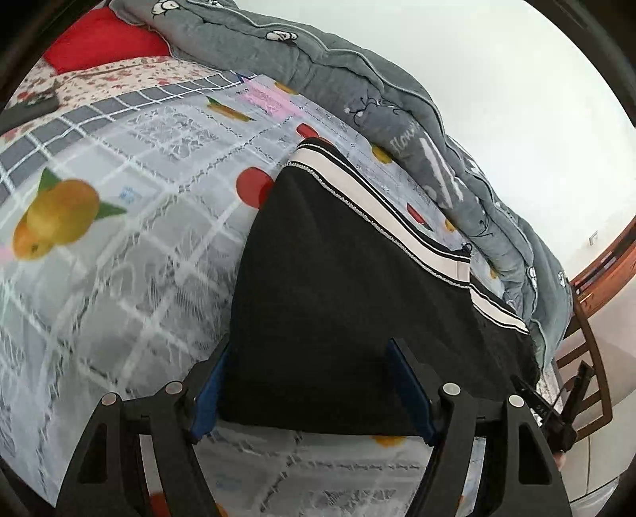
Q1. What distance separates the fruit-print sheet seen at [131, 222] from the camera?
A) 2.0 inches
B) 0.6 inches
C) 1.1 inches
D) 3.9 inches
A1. D

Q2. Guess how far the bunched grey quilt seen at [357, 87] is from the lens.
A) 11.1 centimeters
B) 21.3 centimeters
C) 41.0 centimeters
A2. C

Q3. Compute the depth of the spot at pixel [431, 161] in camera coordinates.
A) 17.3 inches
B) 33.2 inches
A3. A

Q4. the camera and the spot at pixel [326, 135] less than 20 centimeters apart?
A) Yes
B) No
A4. B

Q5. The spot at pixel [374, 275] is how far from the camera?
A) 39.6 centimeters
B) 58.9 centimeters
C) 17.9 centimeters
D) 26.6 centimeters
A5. C

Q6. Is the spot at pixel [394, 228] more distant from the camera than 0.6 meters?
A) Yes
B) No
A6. B

